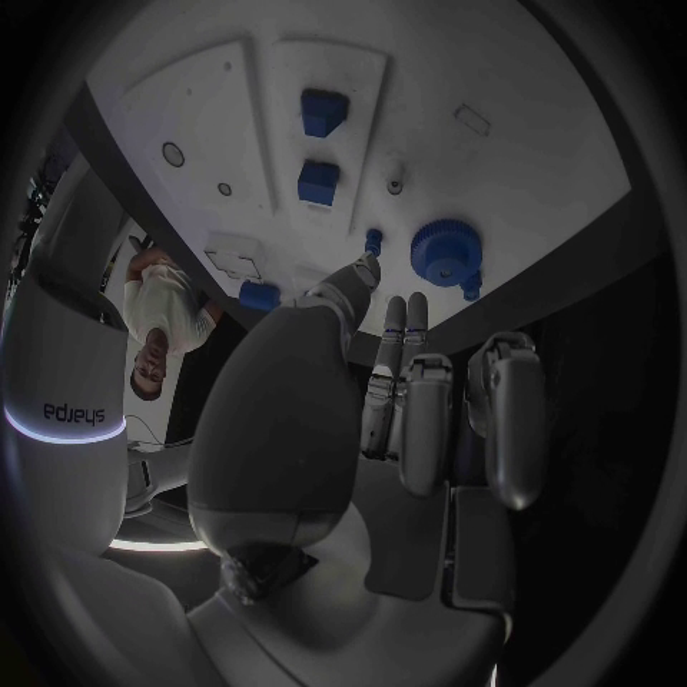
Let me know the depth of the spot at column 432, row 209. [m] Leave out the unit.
0.117
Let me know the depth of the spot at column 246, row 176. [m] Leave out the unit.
0.107
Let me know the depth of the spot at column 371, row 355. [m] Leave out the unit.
0.548
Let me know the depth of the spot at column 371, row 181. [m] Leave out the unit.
0.112
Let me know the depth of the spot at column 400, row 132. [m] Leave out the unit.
0.079
